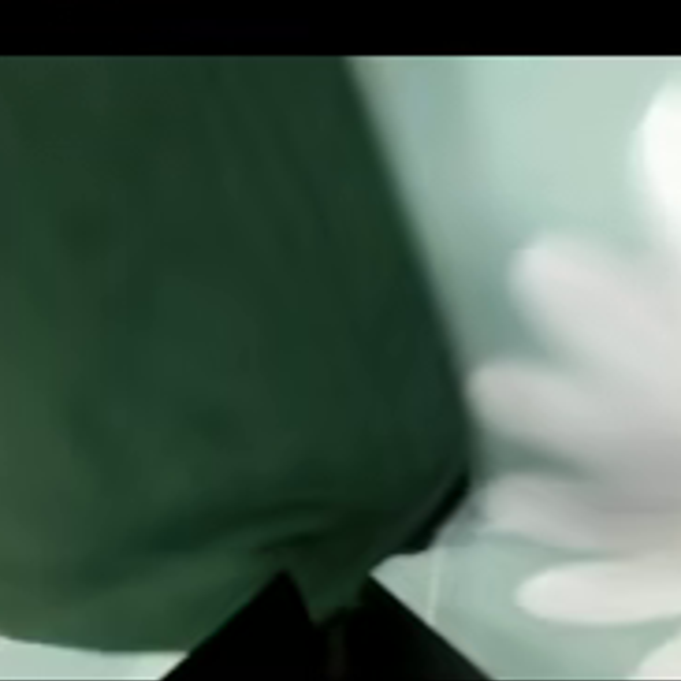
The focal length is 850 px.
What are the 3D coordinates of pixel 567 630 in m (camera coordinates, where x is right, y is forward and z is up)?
(0.044, 0.164, -0.057)

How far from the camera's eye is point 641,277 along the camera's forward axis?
119mm

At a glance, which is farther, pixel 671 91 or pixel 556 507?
pixel 556 507

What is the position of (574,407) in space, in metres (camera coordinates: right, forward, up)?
(0.037, 0.135, -0.011)

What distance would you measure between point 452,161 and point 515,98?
0.042ft

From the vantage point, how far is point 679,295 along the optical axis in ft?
0.387

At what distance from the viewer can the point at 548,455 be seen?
14.3 centimetres

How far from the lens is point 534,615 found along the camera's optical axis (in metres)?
0.166

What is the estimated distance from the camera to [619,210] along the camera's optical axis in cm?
11.5

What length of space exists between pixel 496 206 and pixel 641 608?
0.079 metres

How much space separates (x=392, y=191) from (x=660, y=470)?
2.37 inches

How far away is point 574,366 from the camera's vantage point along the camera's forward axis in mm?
131

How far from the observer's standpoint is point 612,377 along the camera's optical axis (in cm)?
12.9

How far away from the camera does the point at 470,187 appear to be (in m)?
0.124

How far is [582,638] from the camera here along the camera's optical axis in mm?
163

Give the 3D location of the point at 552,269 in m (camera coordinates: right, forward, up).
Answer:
(0.030, 0.124, 0.010)

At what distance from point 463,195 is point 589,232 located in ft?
0.060

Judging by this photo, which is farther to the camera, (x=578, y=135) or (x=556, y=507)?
(x=556, y=507)
